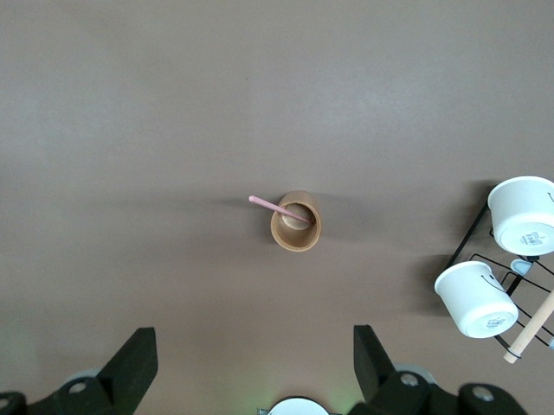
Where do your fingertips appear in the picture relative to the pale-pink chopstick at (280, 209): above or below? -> In the picture, the fingertips are below the pale-pink chopstick at (280, 209).
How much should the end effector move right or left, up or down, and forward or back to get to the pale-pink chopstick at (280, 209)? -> 1.6 cm to the right, 1.7 cm up and 35.9 cm forward from the fingertips.
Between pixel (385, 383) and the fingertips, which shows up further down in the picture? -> Pixel (385, 383) is further down in the picture.
